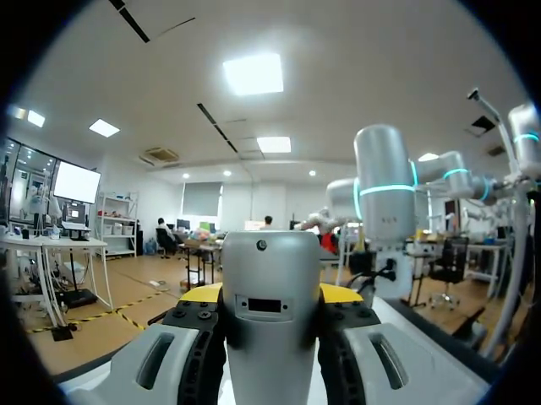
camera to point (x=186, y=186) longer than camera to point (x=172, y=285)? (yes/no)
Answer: yes
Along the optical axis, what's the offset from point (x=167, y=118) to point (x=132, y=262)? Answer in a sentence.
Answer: Compared with point (x=167, y=118), point (x=132, y=262) is farther from the lens by 0.72 meters.
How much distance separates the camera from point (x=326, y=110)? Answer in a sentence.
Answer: In camera coordinates, point (x=326, y=110) has a depth of 2.21 meters.
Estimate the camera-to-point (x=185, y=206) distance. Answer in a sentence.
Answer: Point (x=185, y=206) lies at roughly 5.06 meters from the camera.
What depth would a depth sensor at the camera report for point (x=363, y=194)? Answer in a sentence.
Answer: The camera sees point (x=363, y=194) at a depth of 0.26 meters.
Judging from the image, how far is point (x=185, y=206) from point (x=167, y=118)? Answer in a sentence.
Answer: The real-world distance between point (x=185, y=206) and point (x=167, y=118) is approximately 3.33 meters.
